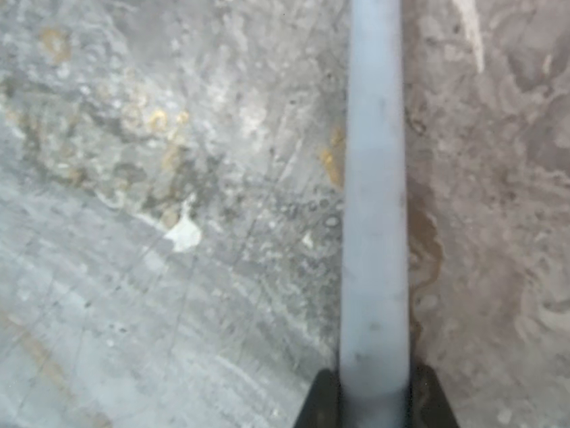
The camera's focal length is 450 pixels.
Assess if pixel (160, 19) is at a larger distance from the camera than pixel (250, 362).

nope

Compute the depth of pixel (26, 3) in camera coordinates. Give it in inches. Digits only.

3.3

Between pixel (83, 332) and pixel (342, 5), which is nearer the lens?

pixel (342, 5)

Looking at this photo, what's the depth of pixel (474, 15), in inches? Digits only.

2.5

